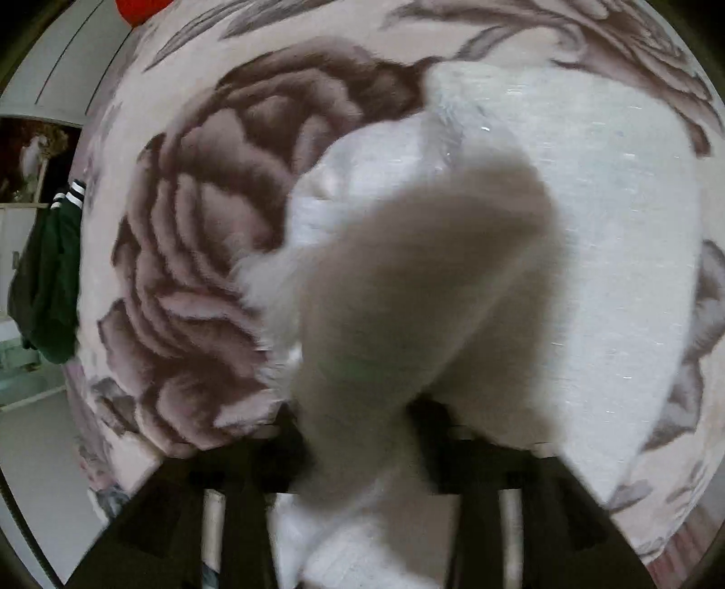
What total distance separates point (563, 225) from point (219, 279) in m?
0.226

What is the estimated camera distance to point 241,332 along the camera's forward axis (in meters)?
0.184

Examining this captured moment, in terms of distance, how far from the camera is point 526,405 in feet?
0.421

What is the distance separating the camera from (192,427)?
0.690ft

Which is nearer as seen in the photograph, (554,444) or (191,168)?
(554,444)

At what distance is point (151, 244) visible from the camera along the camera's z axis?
0.198m

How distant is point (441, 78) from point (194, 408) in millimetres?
325

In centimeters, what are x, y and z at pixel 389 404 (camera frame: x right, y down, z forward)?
(1.1, 3.7, 10.3)

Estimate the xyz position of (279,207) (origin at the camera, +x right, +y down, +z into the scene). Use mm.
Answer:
(-53, -64, 167)

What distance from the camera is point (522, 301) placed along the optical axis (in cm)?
12.3

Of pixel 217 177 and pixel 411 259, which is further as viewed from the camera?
pixel 217 177

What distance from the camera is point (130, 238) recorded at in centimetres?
20.7

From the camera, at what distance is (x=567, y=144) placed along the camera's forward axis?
0.119m

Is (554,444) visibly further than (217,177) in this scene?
No

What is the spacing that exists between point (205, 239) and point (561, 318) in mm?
240

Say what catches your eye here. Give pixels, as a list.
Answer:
- dark green garment [45,281]

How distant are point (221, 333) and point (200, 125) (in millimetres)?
183

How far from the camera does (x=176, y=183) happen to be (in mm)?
185
